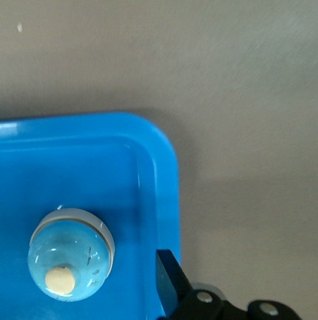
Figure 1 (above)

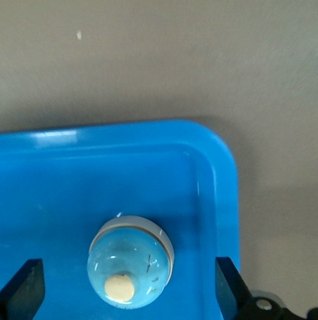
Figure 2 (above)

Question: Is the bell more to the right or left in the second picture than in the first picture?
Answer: right

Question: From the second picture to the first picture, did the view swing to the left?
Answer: no

